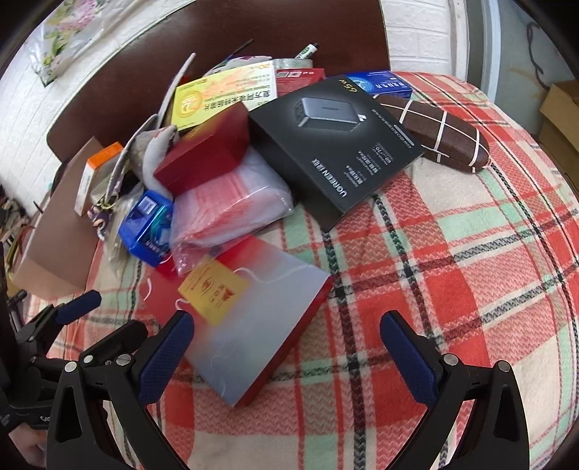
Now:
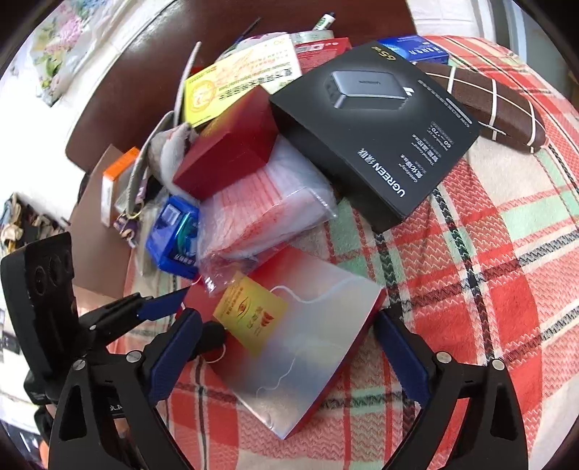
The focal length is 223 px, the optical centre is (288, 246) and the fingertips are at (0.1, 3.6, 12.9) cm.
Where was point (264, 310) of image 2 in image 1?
[226, 287]
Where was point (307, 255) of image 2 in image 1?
[266, 245]
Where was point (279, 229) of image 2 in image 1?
[245, 220]
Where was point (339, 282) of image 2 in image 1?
[293, 268]
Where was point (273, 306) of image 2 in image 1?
[234, 284]
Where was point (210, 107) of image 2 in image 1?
[195, 114]
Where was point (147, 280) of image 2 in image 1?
[114, 267]
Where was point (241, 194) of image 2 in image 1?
[214, 189]
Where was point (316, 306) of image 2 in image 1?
[272, 286]
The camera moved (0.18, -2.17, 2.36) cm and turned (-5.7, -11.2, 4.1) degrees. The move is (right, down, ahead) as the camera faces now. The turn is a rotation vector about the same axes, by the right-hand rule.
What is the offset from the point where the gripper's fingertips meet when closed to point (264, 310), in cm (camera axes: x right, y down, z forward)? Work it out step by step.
Match in image 1: (226, 287)
Lens distortion: small
With the camera's turn undone = (226, 287) rotated by (5.7, 11.2, -4.1) degrees = (274, 266)
Parallax in y = 266 - 310 = -44 px
Pixels from centre = 266 - 246 = 20 px
Depth = (focal length × move down - pixels from centre × move ahead) / parallax = (223 × (-2.17) - 20 × 2.36) / (-44) = (-483.91 - 47.2) / (-44) = -531.11 / (-44) = 12.1 cm
Right of the camera = (x - centre x) × depth / focal length = (264 - 288) × 12.1 / 223 = -1.3 cm
Down from the camera = (y - centre y) × depth / focal length = (310 - 246) × 12.1 / 223 = 3.5 cm
From the fingertips = (right, down, depth) - fingertips = (-1.3, 3.5, 12.1) - (0.1, 3.6, 12.9) = (-1.4, -0.1, -0.8) cm
Is that point where the fingertips would close? yes
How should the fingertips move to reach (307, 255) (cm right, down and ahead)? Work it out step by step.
Match in image 1: (266, 245)
Lens distortion: small
With the camera's turn undone = (266, 245) rotated by (5.7, 11.2, -4.1) degrees = (309, 223)
Parallax in y = 223 - 255 = -32 px
Pixels from centre = 223 - 246 = -23 px
Depth = (focal length × move down - pixels from centre × move ahead) / parallax = (223 × (-2.17) - (-23) × 2.36) / (-32) = (-483.91 - (-54.28)) / (-32) = -429.63 / (-32) = 13.4 cm
Right of the camera = (x - centre x) × depth / focal length = (307 - 288) × 13.4 / 223 = 1.1 cm
Down from the camera = (y - centre y) × depth / focal length = (255 - 246) × 13.4 / 223 = 0.5 cm
From the fingertips = (right, down, depth) - fingertips = (1.1, 0.5, 13.4) - (0.1, 3.6, 12.9) = (1.0, -3.1, 0.5) cm
Is that point where the fingertips would close? no
